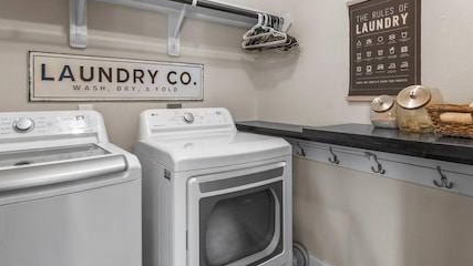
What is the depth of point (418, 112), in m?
1.256
